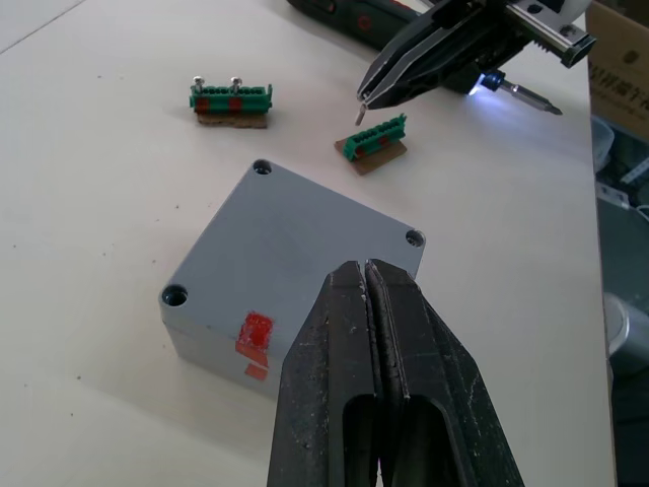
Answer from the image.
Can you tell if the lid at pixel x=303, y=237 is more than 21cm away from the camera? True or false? False
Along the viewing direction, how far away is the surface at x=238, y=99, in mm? 234
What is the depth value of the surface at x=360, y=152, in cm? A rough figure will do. 24
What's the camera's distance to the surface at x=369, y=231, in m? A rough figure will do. 0.15
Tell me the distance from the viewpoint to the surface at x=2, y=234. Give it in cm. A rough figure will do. 18
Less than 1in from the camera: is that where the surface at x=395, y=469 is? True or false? False
